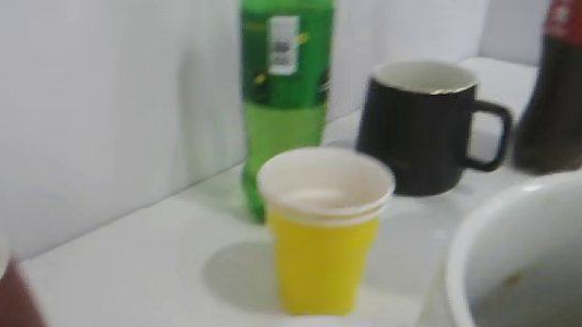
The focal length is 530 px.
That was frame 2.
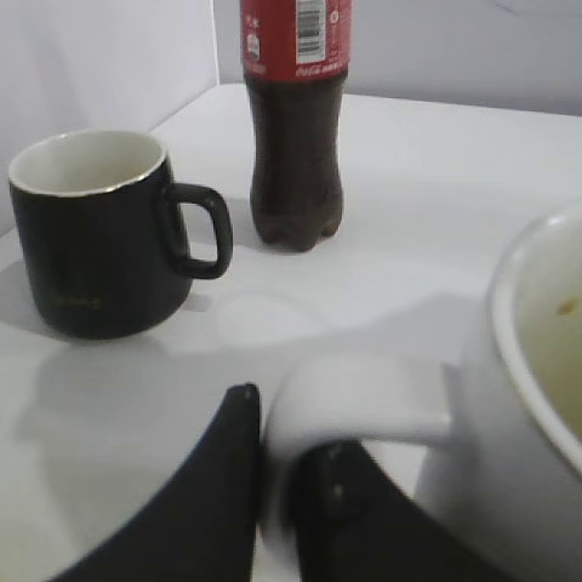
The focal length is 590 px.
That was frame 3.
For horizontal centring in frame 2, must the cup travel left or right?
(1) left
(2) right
(1)
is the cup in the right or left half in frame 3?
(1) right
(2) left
(1)
